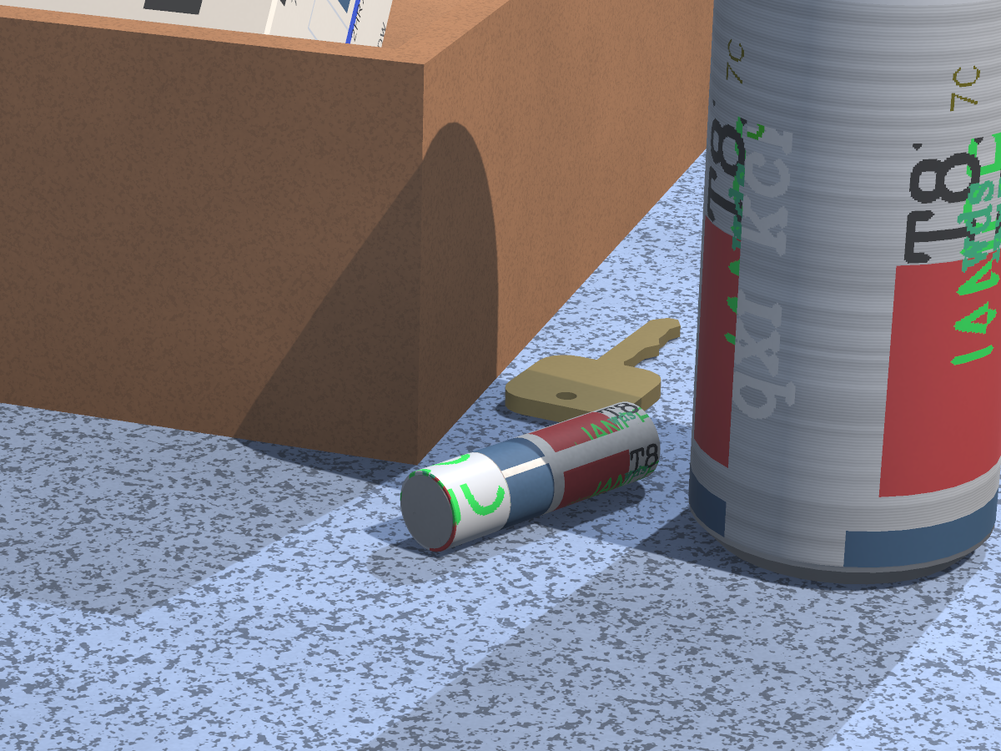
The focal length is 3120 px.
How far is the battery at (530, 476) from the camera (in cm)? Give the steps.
True size ≈ 1.4 cm
Opposite edges: (517, 437), (543, 514)
Size in the image = √((543 - 517)² + (514 - 437)²) = 81 px
Depth = focal length · true size / size in the image = 3120 · 1.4 / 81 = 53.9 cm
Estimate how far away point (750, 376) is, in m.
0.51
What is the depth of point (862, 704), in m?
0.48
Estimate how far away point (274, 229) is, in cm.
55.9
